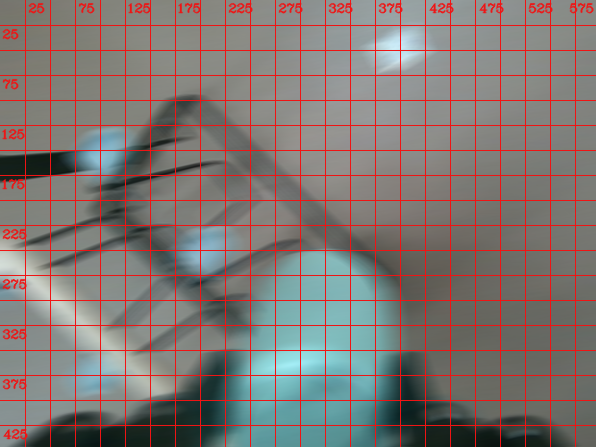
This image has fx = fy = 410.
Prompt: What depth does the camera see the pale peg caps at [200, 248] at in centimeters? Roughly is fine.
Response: 20 cm.

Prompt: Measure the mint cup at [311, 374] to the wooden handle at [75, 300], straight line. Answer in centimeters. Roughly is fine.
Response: 13 cm.

